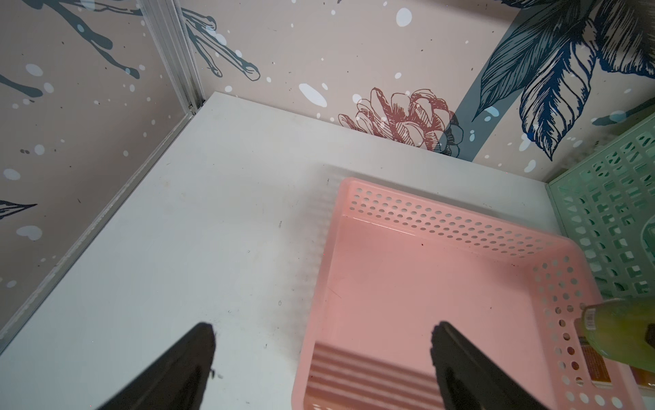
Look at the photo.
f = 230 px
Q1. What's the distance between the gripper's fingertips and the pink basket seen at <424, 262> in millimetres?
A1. Distance from the claw tips to the pink basket is estimated at 310 millimetres.

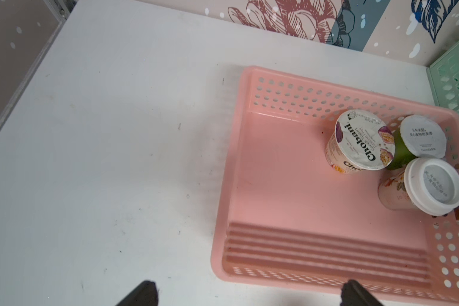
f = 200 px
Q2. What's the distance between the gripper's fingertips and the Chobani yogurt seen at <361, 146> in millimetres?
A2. Distance from the claw tips to the Chobani yogurt seen at <361, 146> is estimated at 266 millimetres.

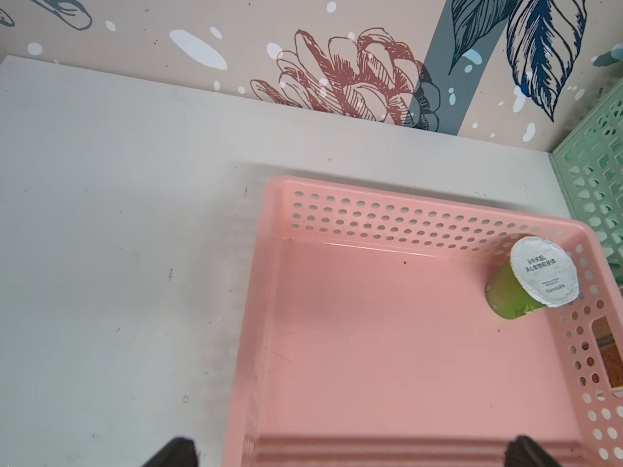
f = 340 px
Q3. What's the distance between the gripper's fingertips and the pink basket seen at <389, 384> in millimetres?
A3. Distance from the claw tips to the pink basket is estimated at 236 millimetres.

